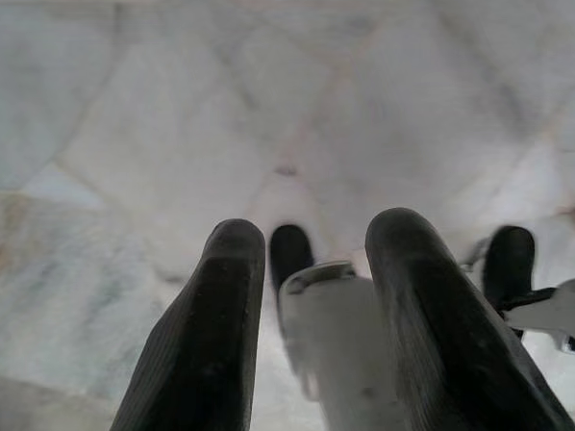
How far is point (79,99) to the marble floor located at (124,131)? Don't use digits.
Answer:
nine centimetres
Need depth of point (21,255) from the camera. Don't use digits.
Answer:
sixty-six centimetres
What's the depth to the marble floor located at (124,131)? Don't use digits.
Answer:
sixty-four centimetres
